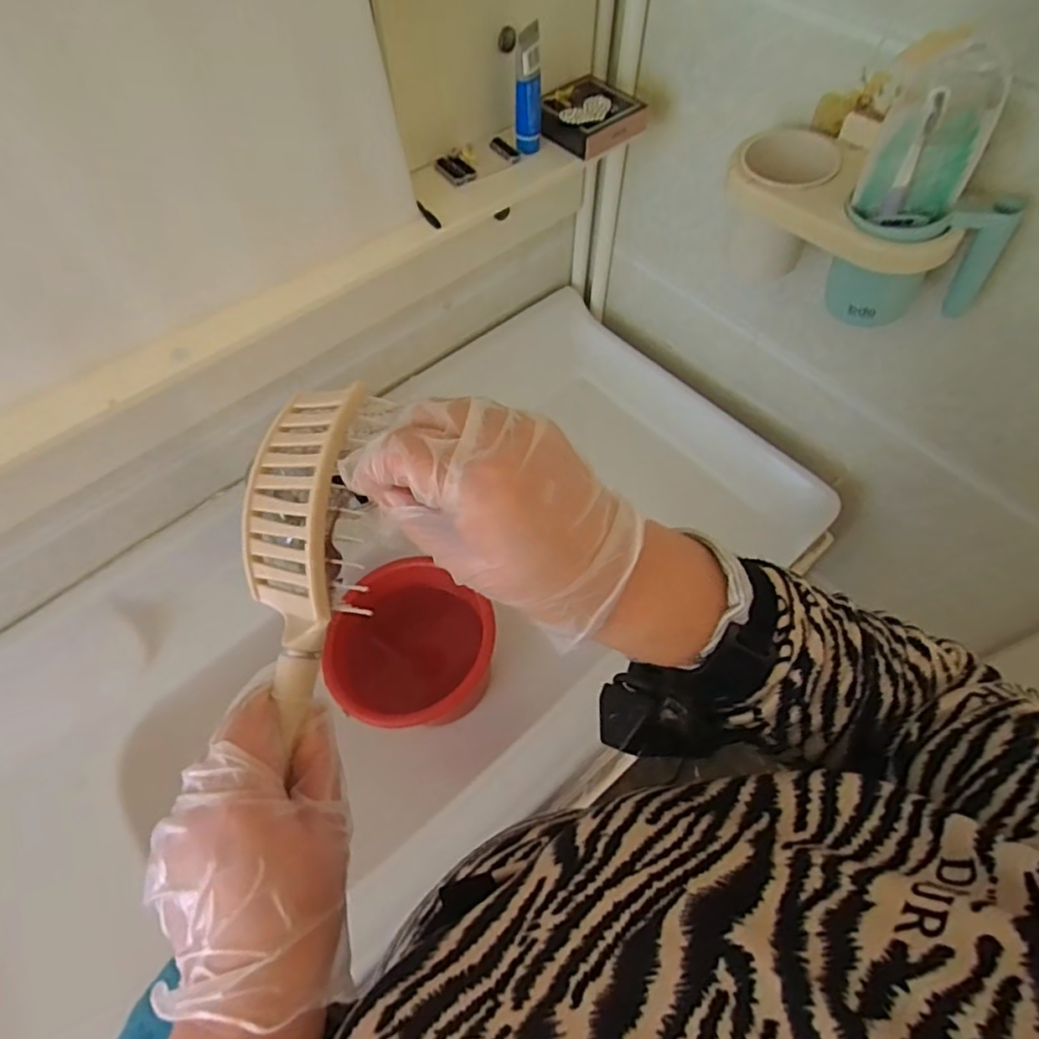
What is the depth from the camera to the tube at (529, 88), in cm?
56.0
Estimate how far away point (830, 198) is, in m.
0.475
